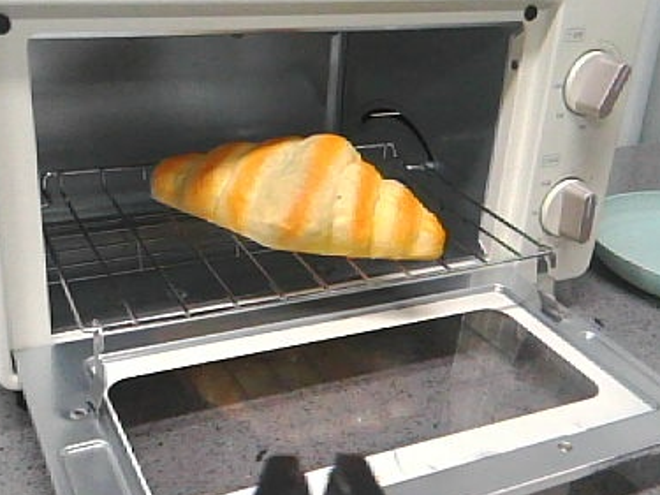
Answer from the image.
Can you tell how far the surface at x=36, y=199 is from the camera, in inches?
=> 14.7
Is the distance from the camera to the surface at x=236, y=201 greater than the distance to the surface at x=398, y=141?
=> no
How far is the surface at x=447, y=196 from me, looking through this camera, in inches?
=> 22.5
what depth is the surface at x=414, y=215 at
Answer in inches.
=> 17.1
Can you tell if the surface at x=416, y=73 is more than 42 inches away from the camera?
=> no
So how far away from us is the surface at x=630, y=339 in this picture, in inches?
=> 21.3
